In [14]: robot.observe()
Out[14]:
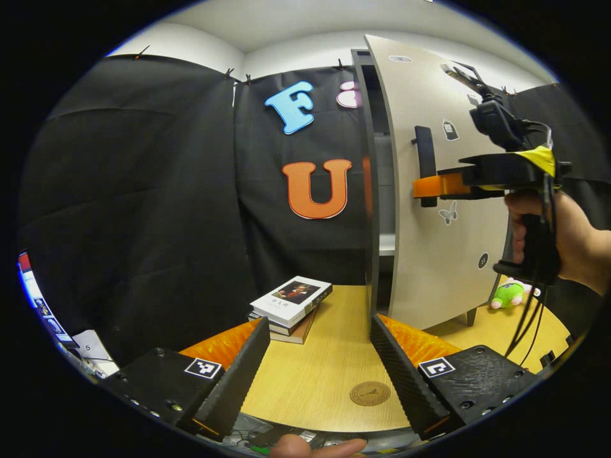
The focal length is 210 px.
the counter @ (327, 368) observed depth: 41.2cm
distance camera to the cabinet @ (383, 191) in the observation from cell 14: 39.3cm
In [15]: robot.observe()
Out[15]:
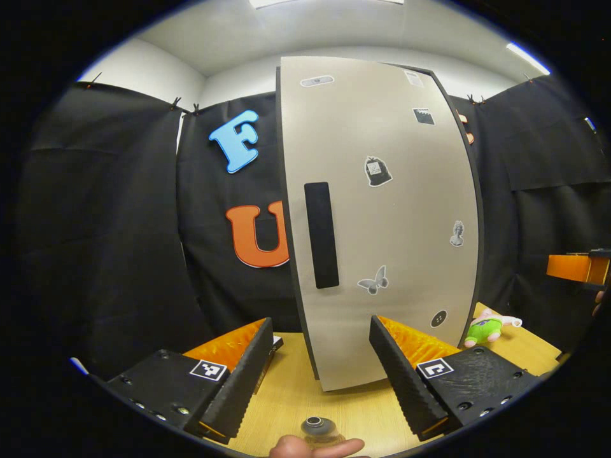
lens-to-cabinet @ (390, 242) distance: 31.0cm
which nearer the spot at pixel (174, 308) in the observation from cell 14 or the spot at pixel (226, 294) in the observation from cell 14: the spot at pixel (174, 308) in the observation from cell 14
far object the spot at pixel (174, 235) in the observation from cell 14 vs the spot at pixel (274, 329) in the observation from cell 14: the spot at pixel (174, 235) in the observation from cell 14
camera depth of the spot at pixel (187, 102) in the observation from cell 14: 61.6cm
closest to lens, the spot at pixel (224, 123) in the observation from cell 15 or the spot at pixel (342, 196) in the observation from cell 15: the spot at pixel (342, 196) in the observation from cell 15
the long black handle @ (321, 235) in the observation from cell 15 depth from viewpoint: 31.3cm
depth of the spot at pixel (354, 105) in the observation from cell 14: 77.6cm
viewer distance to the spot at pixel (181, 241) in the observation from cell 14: 72.5cm
